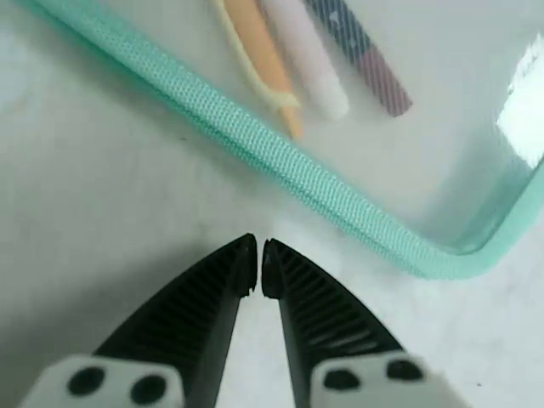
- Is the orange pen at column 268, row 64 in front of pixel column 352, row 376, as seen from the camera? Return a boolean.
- false
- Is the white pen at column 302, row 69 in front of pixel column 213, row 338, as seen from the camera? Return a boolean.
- false
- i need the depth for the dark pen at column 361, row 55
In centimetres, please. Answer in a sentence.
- Along the camera's viewing axis, the dark pen at column 361, row 55 is 15.6 cm out.
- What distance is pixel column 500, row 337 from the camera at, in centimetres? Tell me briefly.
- Pixel column 500, row 337 sits 15.5 cm from the camera.
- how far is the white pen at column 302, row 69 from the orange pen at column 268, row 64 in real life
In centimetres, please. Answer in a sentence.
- The actual distance between the orange pen at column 268, row 64 and the white pen at column 302, row 69 is close to 1.3 cm.
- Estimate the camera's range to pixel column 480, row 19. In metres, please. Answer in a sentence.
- Along the camera's viewing axis, pixel column 480, row 19 is 0.164 m out.
